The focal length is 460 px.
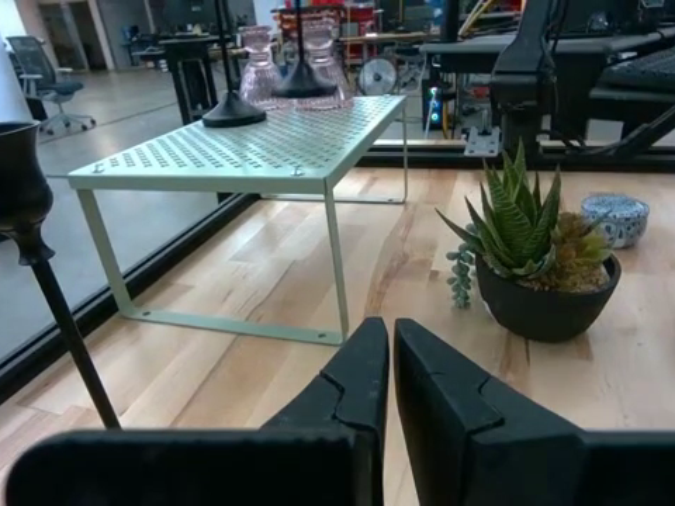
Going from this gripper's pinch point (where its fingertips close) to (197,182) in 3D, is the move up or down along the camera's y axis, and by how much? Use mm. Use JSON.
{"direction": "up", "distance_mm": 72}

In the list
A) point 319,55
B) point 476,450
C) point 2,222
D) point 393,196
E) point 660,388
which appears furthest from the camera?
point 393,196

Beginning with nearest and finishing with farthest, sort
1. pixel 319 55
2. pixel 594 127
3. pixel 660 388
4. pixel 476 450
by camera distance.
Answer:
pixel 476 450, pixel 660 388, pixel 319 55, pixel 594 127

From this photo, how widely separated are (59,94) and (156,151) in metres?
3.85

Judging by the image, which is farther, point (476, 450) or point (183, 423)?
point (183, 423)

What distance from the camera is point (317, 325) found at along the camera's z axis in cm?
39.0

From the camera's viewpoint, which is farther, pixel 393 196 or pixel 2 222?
pixel 393 196

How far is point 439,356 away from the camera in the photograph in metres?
0.08

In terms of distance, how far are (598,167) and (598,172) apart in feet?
0.04

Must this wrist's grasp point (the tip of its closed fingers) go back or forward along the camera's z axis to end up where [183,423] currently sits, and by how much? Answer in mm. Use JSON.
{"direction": "forward", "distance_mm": 196}

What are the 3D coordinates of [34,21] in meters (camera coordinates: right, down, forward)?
(-2.430, -1.856, 3.688)

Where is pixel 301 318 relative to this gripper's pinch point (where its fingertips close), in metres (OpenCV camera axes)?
(-0.044, 0.038, 0.292)

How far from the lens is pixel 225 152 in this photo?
383 mm

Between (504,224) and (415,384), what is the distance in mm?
274

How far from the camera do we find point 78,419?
0.31 metres

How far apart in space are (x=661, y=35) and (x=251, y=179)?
48.34 inches

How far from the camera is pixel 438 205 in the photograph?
61.0cm

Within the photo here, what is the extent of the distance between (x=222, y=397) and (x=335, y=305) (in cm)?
13.3

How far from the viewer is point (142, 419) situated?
1.019 ft

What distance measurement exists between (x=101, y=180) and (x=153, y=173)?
0.05 meters

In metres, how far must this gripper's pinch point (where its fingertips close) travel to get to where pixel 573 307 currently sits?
0.26

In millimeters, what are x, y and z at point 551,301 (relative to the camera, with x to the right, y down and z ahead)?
(151, 34, 316)

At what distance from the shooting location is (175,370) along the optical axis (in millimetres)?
354

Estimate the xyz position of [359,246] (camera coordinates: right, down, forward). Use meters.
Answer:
(0.025, -0.007, 0.524)

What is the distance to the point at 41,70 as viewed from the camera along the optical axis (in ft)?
11.22

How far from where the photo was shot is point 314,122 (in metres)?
0.46

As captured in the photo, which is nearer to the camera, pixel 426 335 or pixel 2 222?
pixel 426 335
